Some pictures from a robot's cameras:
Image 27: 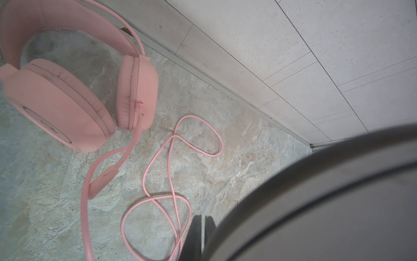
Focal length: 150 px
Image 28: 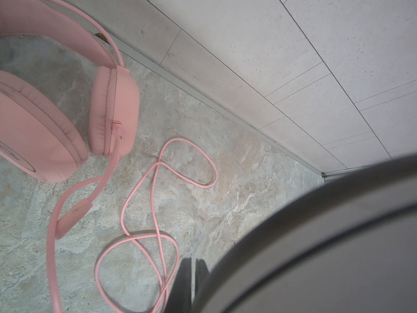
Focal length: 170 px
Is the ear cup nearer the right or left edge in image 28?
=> Left.
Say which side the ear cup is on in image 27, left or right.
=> Left.
